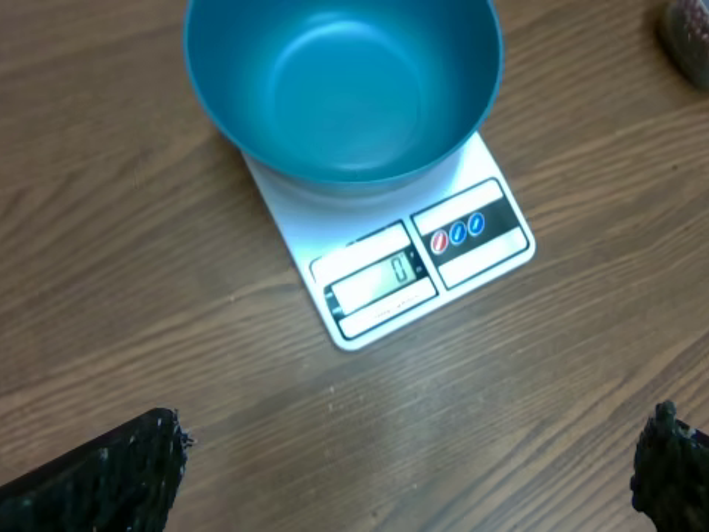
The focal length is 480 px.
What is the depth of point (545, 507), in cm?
30.7
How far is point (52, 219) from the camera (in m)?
0.310
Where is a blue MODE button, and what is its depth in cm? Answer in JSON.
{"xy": [477, 220], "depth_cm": 32.6}
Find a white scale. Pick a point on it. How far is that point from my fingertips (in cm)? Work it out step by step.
Where the fingertips would meet: at (413, 436), depth ≈ 9.5 cm
White scale: at (402, 249), depth ≈ 31.4 cm
Forward = object depth - fingertip depth = 31.4 - 9.5 = 21.9 cm
Right of the fingertips ≈ -0.9 cm
Down from the fingertips ≈ -4.5 cm
Total distance = √(forward² + right² + down²) = √(21.9² + (-0.9)² + (-4.5)²) = 22.4 cm
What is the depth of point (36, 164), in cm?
31.7
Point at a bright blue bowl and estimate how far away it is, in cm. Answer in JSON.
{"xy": [346, 86], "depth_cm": 31.1}
